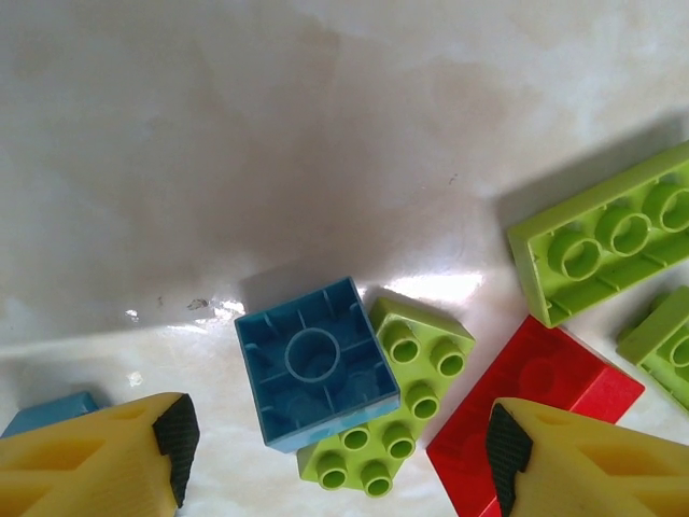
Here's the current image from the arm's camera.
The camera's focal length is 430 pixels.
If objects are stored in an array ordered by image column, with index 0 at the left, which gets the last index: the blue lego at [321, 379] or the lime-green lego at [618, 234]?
the lime-green lego
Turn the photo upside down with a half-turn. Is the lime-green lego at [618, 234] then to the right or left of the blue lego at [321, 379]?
left
